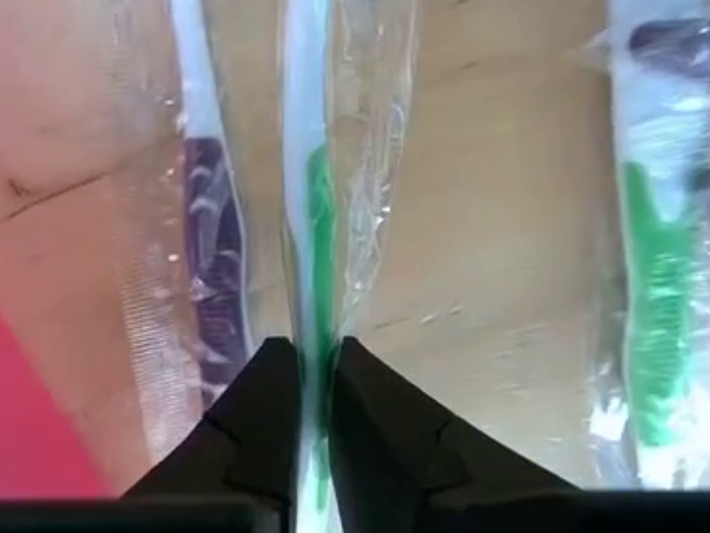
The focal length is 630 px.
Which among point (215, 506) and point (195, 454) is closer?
point (215, 506)

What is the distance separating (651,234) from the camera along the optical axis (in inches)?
4.93

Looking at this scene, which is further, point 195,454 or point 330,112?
point 330,112

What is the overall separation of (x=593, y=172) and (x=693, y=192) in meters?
0.02

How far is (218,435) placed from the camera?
6.9 centimetres

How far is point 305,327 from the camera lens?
12.9 centimetres

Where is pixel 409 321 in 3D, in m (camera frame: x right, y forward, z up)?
(0.011, 0.131, -0.011)

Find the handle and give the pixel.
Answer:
(315,335)

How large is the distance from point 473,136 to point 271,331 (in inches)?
2.16

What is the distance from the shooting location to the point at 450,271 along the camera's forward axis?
0.419ft

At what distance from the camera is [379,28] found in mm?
112

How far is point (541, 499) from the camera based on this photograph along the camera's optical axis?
0.04m

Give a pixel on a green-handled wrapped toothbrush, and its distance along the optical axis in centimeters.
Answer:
[309,232], 12.4 centimeters

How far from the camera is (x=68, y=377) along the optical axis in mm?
132

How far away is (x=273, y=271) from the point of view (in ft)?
0.41

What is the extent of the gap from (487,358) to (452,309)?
0.52 inches

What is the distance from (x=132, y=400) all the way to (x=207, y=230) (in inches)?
1.76

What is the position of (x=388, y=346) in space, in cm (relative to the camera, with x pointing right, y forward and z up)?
(0.6, 13.3, -1.7)

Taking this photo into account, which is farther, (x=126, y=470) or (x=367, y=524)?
(x=126, y=470)
